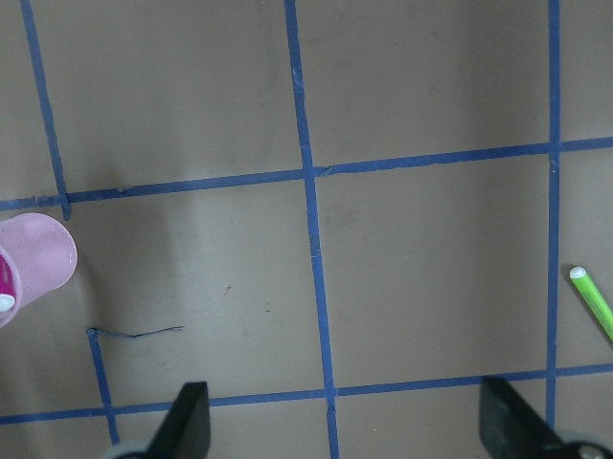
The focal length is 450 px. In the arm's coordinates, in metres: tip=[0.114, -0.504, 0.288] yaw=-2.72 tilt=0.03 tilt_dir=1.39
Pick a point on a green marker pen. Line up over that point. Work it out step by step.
Green marker pen: at (579, 276)
Spot straight below the gripper: (326, 246)
Error right in the picture ≈ 0.249 m
Error up in the picture ≈ -0.033 m
Picture right, in the arm's axes = (cos(yaw), sin(yaw)) = (cos(-2.72), sin(-2.72)) = (-0.912, -0.409)
Picture up, in the arm's axes = (-sin(yaw), cos(yaw)) = (0.409, -0.912)
Move = error right × picture right + error up × picture up = 0.249 × (-0.912, -0.409) + (-0.033) × (0.409, -0.912) = (-0.241, -0.072) m
Target = tip + move = (0.114, -0.504) + (-0.241, -0.072) = (-0.127, -0.576) m
Distance to move = √((-0.241)² + (-0.072)²) = 0.252 m
Lined up to begin with (within 0.02 m)? 0.252 ≥ 0.02, so no
